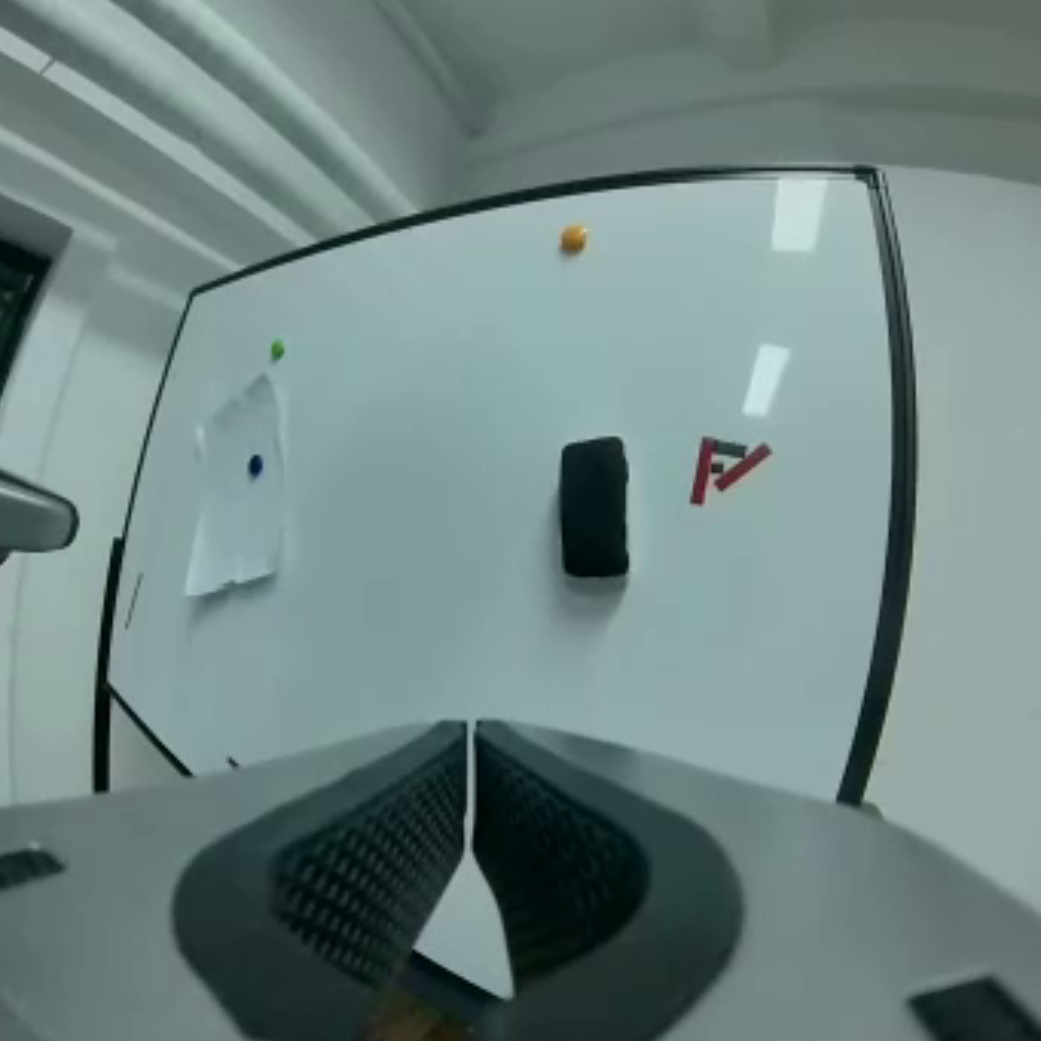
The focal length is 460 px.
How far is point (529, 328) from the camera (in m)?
0.466
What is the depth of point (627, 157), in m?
1.482
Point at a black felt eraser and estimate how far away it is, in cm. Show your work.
Position in the image: (593, 483)
Endpoints: (593, 441), (593, 575)
Size in pixels = 575 − 441 = 134 px
Real size ≈ 10.9 cm
Depth = focal length × real size ÷ size in pixels = 460 × 10.9 ÷ 134 = 37.4 cm
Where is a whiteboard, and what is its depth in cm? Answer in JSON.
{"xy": [450, 349], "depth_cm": 51.1}
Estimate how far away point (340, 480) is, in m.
0.552
